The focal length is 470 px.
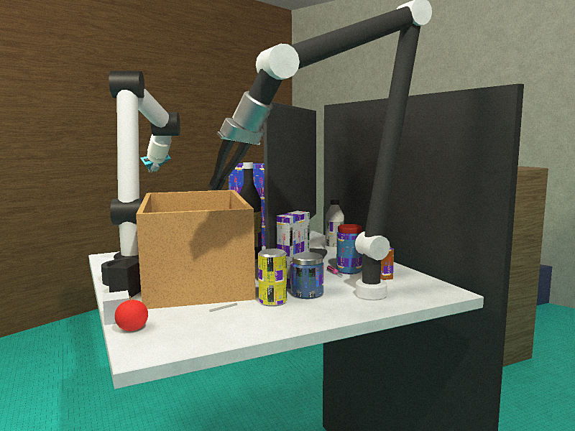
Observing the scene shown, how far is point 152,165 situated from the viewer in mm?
1759

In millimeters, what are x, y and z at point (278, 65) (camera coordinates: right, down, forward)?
(-15, -256, 802)

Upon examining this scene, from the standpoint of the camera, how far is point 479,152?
3.869 ft

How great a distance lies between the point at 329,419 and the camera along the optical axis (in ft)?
6.67

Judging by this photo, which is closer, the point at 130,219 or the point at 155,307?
the point at 155,307

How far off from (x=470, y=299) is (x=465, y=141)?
402 mm

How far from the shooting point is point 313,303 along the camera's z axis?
110.1 cm

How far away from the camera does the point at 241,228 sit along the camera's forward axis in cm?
109.2

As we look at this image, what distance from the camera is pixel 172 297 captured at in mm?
1083

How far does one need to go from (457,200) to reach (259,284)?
1.898ft

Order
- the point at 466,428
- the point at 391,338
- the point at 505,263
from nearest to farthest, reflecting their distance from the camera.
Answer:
the point at 505,263
the point at 466,428
the point at 391,338

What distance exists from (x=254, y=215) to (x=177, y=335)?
1.946ft

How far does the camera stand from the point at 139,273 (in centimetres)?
118.4

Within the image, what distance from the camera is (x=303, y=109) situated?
1501 mm

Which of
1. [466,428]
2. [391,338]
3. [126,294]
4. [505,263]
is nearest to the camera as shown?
[126,294]

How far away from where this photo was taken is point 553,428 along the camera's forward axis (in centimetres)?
206.8

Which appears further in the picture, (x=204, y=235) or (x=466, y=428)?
(x=466, y=428)

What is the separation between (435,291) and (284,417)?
1.29 meters

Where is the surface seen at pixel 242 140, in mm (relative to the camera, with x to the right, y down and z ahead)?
(-84, -140, 879)

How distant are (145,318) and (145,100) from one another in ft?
2.57

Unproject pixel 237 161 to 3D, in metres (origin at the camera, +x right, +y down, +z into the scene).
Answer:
(-0.098, -0.106, 0.924)

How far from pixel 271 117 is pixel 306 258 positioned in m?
0.35

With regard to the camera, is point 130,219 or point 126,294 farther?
point 130,219
